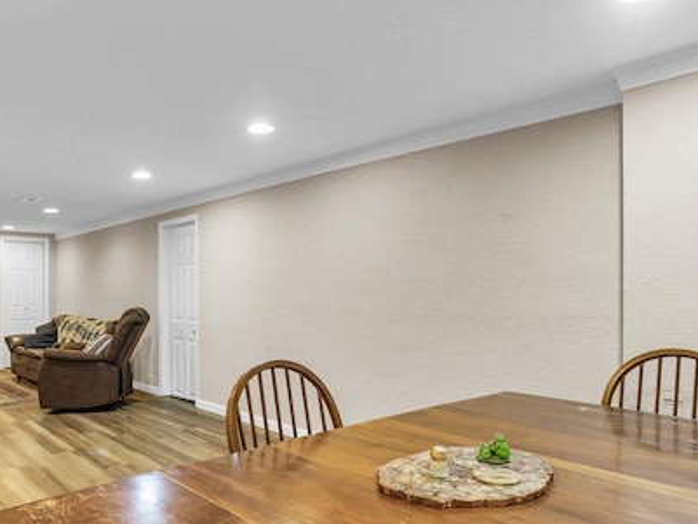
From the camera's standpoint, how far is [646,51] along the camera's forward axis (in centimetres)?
257

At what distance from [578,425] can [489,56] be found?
5.21 ft

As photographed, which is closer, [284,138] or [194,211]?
[284,138]

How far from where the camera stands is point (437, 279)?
11.7 feet

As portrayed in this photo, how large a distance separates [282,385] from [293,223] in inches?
52.0

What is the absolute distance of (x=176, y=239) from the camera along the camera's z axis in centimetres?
590

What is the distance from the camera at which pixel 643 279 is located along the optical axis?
2.68 metres

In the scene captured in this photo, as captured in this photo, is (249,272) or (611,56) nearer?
(611,56)

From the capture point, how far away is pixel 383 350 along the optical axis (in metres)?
3.81

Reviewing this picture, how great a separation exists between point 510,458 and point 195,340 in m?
4.66

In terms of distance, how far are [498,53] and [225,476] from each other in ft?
6.88

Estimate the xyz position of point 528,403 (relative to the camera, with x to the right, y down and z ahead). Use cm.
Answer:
(65, 52, 209)

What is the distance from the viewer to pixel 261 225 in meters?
4.78

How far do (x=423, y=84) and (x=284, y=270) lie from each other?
85.0 inches

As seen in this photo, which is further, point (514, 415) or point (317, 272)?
point (317, 272)

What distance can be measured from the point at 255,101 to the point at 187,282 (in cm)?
325

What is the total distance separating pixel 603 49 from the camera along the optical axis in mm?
2535

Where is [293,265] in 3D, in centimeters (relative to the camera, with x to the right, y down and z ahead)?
(-47, 3, 447)

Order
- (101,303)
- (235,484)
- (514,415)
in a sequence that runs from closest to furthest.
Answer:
1. (235,484)
2. (514,415)
3. (101,303)

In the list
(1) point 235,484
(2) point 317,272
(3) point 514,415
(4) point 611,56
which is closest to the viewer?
(1) point 235,484

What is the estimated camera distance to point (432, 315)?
356cm

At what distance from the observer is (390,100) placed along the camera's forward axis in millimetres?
3009

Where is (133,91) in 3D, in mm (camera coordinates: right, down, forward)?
(-1081, -849, 2679)
